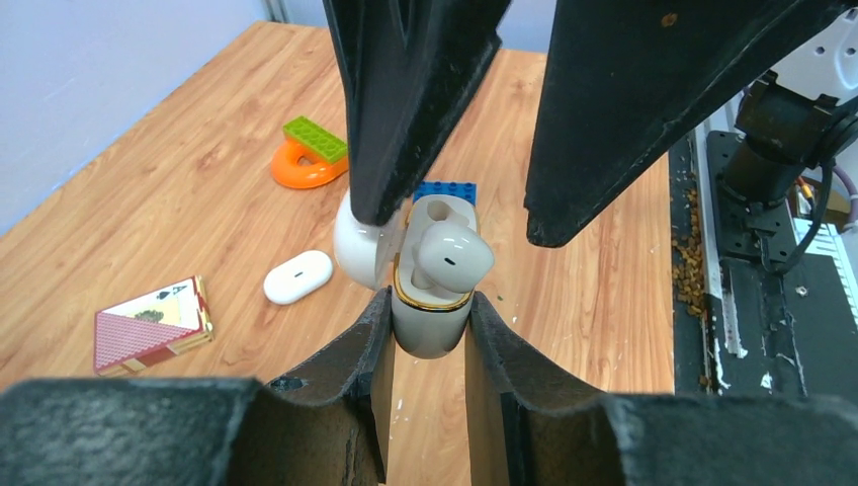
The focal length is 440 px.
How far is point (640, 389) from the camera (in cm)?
35.6
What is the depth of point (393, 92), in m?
0.080
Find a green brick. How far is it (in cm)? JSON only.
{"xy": [314, 137], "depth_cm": 52.5}
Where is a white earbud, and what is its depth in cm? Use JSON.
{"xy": [454, 257], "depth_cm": 9.6}
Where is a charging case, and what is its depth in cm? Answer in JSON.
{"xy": [430, 309], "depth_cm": 10.8}
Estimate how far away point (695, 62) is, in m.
0.087
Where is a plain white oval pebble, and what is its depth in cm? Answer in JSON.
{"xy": [302, 273], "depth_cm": 41.1}
